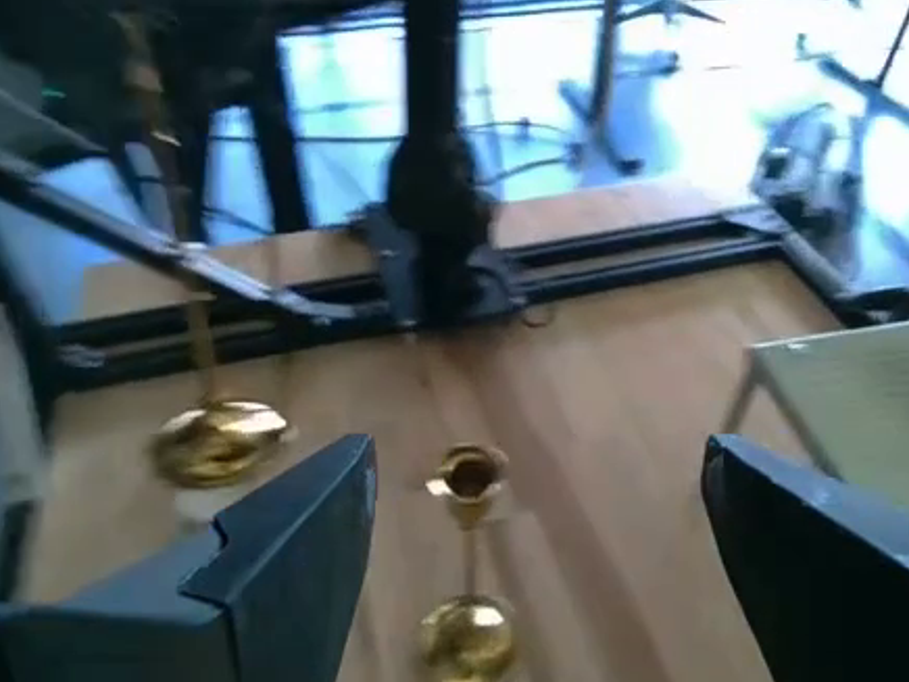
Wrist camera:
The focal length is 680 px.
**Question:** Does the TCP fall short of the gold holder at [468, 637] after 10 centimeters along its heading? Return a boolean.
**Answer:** True

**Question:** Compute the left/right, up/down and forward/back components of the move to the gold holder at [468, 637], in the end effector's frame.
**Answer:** 0.025 meters to the left, then 0.273 meters down, then 0.244 meters forward.

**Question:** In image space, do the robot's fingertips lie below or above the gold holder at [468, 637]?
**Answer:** Above.

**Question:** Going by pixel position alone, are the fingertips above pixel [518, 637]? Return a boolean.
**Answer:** True.

